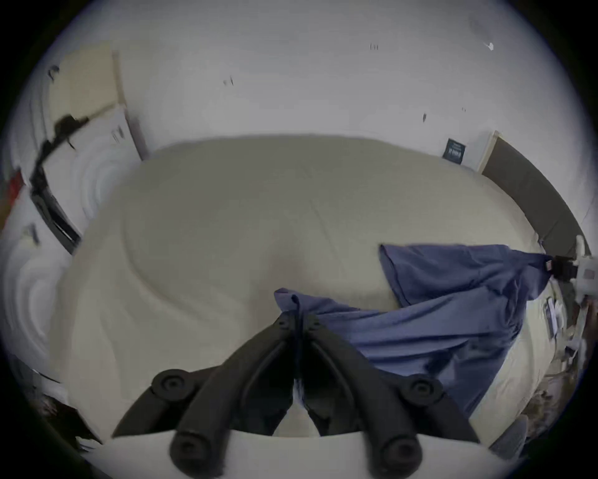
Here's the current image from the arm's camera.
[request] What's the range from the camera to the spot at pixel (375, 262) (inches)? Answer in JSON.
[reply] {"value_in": 11.1}
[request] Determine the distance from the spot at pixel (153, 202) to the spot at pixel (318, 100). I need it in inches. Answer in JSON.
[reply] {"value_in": 30.3}
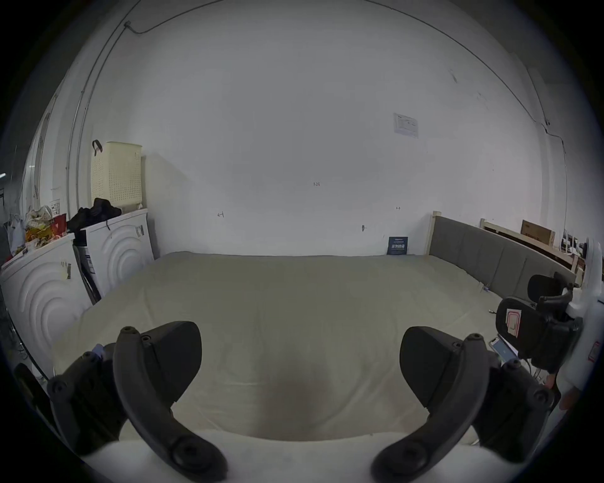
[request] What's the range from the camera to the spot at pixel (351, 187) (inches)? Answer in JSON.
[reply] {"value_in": 43.7}
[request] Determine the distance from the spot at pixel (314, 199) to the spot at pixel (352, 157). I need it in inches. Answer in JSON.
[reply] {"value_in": 15.1}
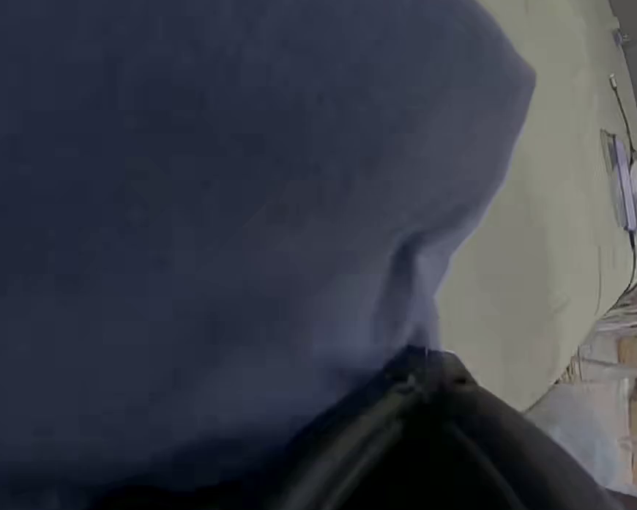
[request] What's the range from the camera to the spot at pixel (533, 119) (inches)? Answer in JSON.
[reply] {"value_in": 10.3}
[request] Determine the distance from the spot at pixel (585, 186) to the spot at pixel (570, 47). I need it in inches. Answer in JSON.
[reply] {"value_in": 6.9}
